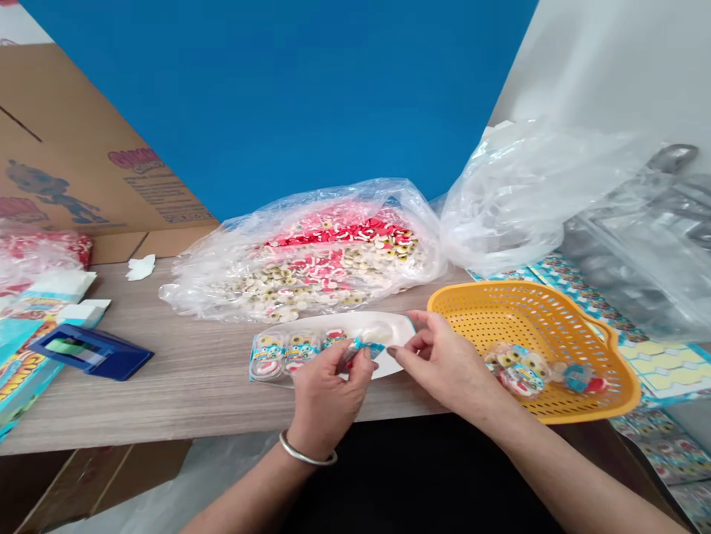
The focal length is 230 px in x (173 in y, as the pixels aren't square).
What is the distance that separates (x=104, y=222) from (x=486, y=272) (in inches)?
37.92

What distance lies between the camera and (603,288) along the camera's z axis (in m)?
0.444

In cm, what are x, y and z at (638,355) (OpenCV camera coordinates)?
(47.3, 19.5, 37.2)

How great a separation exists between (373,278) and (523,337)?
30.7 centimetres

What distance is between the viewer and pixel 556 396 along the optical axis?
317 millimetres

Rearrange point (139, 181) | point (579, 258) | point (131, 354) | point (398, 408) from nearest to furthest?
point (398, 408), point (131, 354), point (579, 258), point (139, 181)

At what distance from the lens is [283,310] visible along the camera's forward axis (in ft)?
1.482

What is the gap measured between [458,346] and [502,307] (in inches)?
10.83

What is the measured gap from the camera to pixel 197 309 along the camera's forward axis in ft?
1.441

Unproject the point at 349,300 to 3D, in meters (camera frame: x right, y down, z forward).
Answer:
(-0.011, 0.090, 0.463)

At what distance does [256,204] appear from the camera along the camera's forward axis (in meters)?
0.489

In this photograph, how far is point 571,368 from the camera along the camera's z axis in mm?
329

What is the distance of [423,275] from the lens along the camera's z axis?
42.9cm

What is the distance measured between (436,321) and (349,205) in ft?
1.211

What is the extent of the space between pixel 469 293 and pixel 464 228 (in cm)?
16.0

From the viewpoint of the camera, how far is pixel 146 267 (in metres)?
0.572

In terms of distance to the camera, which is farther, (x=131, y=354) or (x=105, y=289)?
(x=105, y=289)

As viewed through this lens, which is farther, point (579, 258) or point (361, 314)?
point (579, 258)

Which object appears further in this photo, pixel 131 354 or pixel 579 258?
pixel 579 258

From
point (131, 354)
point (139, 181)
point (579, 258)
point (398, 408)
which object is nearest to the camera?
point (398, 408)

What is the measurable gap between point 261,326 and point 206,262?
21.3 centimetres

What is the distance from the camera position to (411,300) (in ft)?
1.535

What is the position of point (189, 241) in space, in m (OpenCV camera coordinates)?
(-0.455, -0.093, 0.646)
